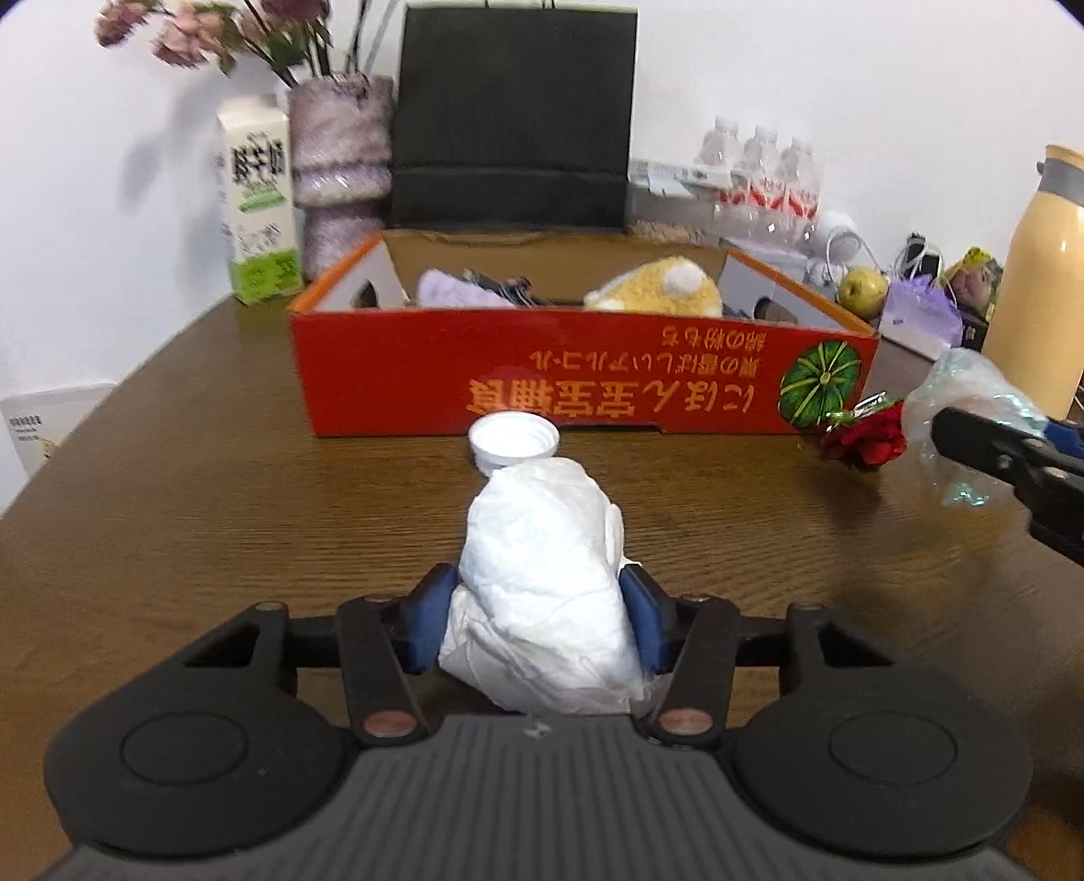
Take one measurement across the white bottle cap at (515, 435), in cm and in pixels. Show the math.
True size ~ 4.0 cm
Opposite edges: (471, 450), (553, 424)
Size in pixels = sqrt((553 - 471)**2 + (450 - 424)**2) = 86 px
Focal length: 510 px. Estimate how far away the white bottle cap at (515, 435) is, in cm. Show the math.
Depth = focal length * true size / size in pixels = 510 * 4.0 / 86 = 23.7 cm
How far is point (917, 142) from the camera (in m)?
0.536
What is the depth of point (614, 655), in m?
0.114
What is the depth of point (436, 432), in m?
0.256
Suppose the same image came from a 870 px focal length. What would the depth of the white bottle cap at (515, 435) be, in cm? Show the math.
Depth = focal length * true size / size in pixels = 870 * 4.0 / 86 = 40.5 cm
